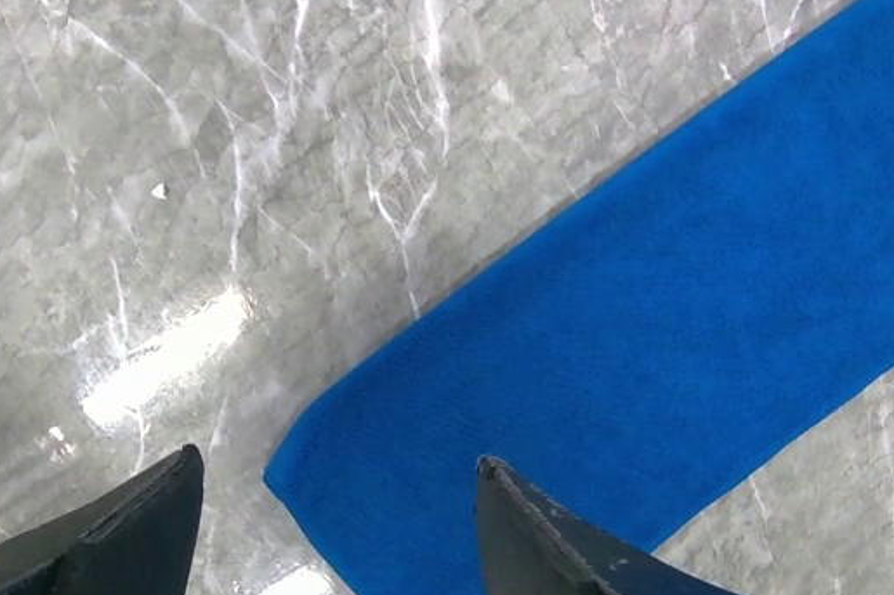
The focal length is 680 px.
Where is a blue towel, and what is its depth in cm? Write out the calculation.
Pixel: (731, 288)
Opposite edges: (574, 205), (775, 451)
Apparent size = sqrt((775 - 574)**2 + (451 - 205)**2) = 318 px
Actual size ~ 14.8 cm
Depth = focal length * actual size / apparent size = 680 * 14.8 / 318 = 31.6 cm
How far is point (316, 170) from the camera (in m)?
0.281
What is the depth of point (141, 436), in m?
0.281
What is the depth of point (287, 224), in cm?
28.2
